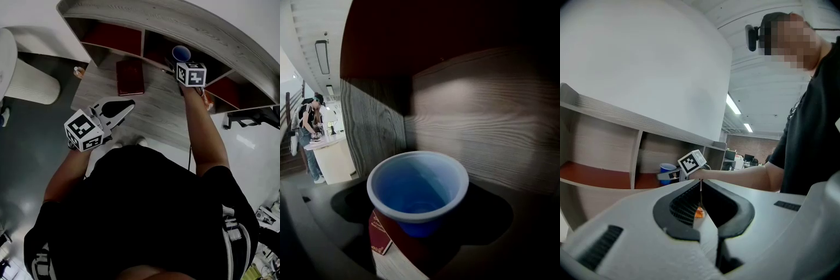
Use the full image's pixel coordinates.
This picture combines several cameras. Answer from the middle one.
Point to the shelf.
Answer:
(495, 124)

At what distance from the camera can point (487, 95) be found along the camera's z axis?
0.086 m

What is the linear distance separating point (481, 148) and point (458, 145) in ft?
0.116

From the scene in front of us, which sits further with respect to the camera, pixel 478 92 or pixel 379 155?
pixel 379 155

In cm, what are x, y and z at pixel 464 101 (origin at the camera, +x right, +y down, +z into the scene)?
(6.2, -5.4, 10.9)

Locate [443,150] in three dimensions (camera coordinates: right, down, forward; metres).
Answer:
(0.042, 0.019, 0.154)

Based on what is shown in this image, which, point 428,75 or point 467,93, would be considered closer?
point 467,93

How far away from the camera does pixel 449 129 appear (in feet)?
0.450

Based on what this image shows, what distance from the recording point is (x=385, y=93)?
174 millimetres

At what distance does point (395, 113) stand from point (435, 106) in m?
0.102

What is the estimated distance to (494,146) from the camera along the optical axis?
0.308ft

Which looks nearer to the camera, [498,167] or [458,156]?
[498,167]

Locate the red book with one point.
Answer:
[381,238]

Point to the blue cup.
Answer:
(417, 189)

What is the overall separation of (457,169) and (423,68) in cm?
17.1

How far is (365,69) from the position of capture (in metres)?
0.106

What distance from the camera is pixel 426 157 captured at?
10.5 centimetres

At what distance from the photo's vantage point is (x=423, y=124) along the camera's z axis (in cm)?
17.5

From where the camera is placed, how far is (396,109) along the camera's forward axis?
203mm

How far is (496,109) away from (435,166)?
0.336 ft
